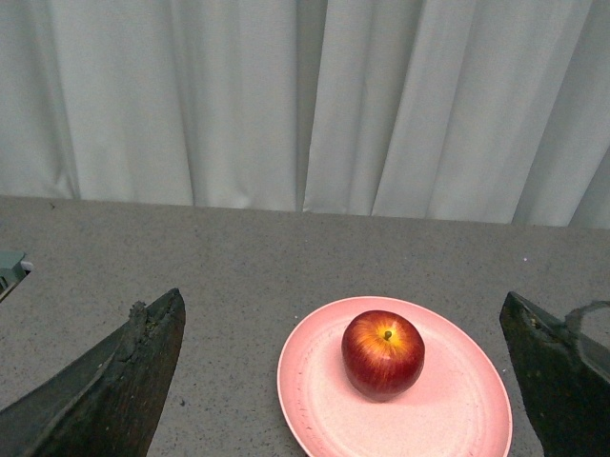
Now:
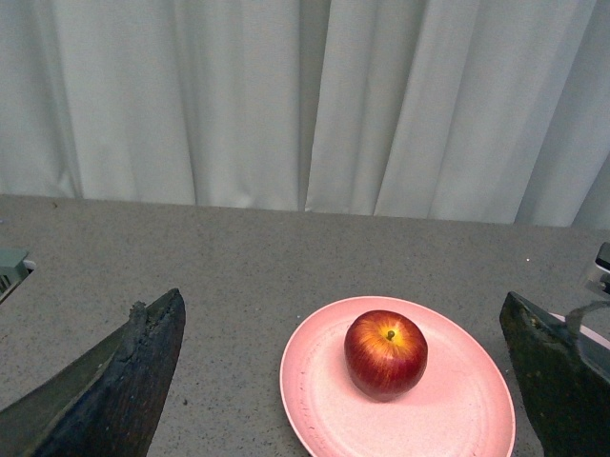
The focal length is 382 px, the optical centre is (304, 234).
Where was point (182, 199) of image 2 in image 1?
[180, 200]
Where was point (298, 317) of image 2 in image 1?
[296, 317]
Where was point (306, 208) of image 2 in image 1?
[304, 209]
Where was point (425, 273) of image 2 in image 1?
[423, 273]
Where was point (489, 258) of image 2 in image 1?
[487, 258]
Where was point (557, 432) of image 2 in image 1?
on the gripper
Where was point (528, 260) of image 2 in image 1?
[525, 259]
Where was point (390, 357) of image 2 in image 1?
[387, 357]
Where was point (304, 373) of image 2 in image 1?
[301, 374]
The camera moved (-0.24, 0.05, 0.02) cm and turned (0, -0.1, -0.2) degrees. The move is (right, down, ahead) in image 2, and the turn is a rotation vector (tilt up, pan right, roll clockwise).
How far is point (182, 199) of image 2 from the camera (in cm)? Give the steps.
In image 1: (180, 200)
Lens distortion: small
With the camera's turn undone = (180, 200) rotated by (0, 0.1, 0.2) degrees = (181, 200)
Shift in x = 181 − 182 = -1 px, too small to triangulate
Depth ≈ 69.2 cm
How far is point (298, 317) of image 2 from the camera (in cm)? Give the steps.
In image 1: (296, 317)
Lens distortion: small
With the camera's turn undone = (296, 317) rotated by (0, 0.1, 0.2) degrees = (296, 317)
Shift in x = 296 − 298 = -2 px, too small to triangulate
Depth ≈ 48.0 cm
